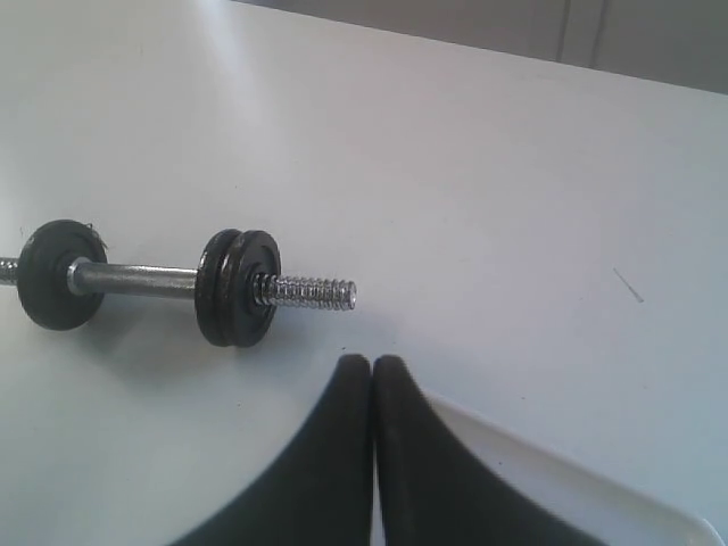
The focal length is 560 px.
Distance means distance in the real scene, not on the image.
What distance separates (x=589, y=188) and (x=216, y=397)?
1.263ft

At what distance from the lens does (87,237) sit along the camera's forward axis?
0.497 m

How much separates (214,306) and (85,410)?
5.75 inches

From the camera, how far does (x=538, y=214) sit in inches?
20.53

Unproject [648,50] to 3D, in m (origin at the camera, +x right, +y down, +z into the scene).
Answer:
(0.330, -0.228, 0.652)

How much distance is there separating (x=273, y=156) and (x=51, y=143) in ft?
0.910

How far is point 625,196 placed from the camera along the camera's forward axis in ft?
1.725

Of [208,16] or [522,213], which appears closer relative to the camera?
[522,213]

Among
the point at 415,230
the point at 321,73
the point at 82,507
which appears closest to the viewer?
the point at 82,507

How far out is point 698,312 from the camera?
44.2 centimetres

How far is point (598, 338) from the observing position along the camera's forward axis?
17.17 inches

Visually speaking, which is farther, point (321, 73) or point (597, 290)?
point (321, 73)

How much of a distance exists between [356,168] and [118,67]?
402 millimetres

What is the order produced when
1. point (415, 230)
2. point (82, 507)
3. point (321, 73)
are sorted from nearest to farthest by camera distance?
1. point (82, 507)
2. point (415, 230)
3. point (321, 73)

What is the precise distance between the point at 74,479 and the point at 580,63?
2.271 ft

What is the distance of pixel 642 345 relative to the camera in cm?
42.9

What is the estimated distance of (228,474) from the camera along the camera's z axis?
0.399 meters

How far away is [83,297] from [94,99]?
34.5 centimetres

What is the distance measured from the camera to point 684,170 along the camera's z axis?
0.539m

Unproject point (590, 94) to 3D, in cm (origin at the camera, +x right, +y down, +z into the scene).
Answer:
(25.2, -17.0, 62.4)

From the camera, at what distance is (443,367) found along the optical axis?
43.3 cm

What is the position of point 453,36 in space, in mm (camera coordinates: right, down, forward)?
(120, -279, 744)

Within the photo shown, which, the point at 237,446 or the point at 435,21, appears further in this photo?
the point at 435,21
